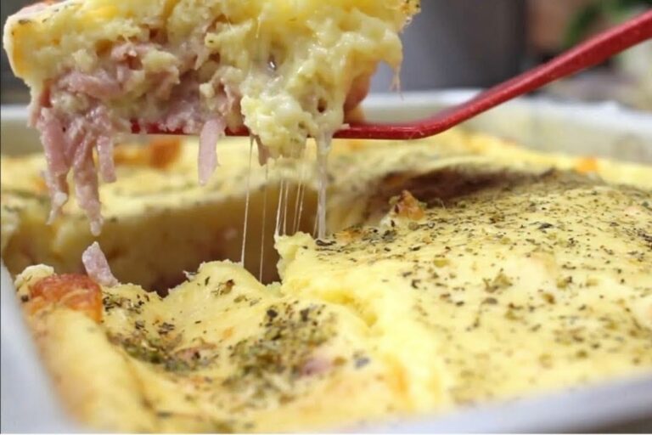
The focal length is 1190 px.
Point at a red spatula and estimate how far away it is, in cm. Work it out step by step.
Location: (508, 91)
Edge pixels: (151, 129), (648, 36)
Apparent size = √((648 - 151)² + (129 - 36)²) = 506 px
Actual size ≈ 15.0 cm
Depth = focal length × actual size / apparent size = 1190 × 15.0 / 506 = 35.3 cm
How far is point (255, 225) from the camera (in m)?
0.426
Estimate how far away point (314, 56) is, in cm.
31.8
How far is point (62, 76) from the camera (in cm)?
32.3
